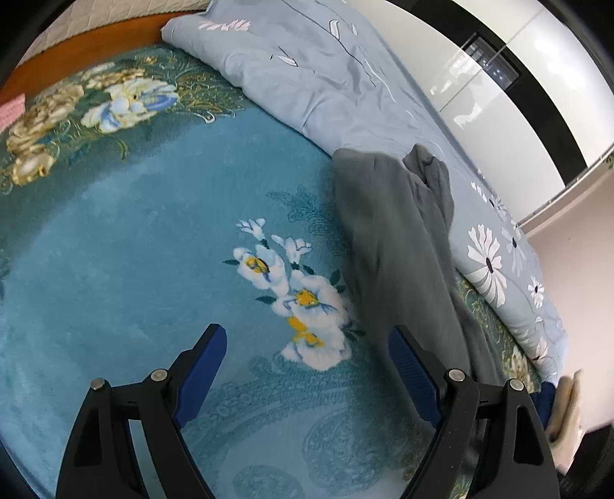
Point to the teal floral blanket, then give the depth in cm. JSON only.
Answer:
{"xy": [127, 245], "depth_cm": 18.4}

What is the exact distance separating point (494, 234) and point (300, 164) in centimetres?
52.8

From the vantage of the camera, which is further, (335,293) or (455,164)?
(455,164)

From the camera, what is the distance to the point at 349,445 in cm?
19.0

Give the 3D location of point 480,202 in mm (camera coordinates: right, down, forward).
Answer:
(494, -171, 514)

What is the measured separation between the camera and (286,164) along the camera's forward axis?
0.33 metres

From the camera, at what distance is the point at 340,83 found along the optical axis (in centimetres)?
42.1

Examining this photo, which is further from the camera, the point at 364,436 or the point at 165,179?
the point at 165,179

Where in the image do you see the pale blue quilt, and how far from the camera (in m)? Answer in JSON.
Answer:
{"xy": [326, 88], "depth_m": 0.390}

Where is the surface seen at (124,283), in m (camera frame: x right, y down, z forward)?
(-0.167, 0.019, 0.170)

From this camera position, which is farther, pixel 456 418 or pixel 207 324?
pixel 207 324

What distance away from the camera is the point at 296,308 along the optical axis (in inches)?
9.50

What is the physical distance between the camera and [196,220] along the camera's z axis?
230 millimetres

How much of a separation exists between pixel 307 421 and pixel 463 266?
14.60 inches

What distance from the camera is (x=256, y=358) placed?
0.663 feet

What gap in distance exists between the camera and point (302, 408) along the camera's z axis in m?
0.20

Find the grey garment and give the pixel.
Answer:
(399,245)

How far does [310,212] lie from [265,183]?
70 millimetres

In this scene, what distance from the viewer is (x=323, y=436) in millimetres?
188

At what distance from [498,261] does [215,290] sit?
0.60 m
